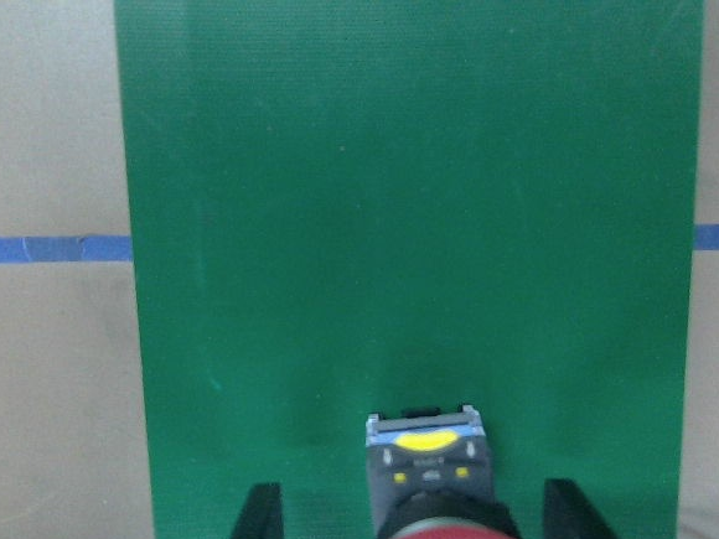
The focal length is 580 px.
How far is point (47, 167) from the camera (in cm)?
22.5
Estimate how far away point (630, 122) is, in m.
0.15
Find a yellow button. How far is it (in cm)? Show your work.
Pixel: (430, 440)
Endpoints: (396, 444), (457, 438)
Apparent span = sqrt((457 - 396)^2 + (444 - 438)^2) = 61 px
True span: about 1.6 cm
Depth = focal length * true span / apparent span = 580 * 1.6 / 61 = 15.2 cm
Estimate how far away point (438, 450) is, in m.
0.15
